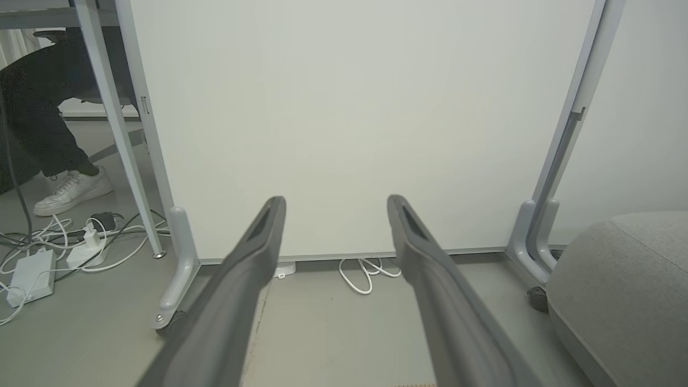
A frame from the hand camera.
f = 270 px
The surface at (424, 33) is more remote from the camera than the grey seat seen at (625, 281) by 4 in.
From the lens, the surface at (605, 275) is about 18 in away.
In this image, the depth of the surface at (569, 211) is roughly 31 in.
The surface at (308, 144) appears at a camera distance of 25 in.
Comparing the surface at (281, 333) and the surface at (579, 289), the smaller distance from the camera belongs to the surface at (579, 289).
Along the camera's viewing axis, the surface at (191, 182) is 26 in out.
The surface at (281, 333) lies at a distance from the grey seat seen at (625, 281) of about 27 in.
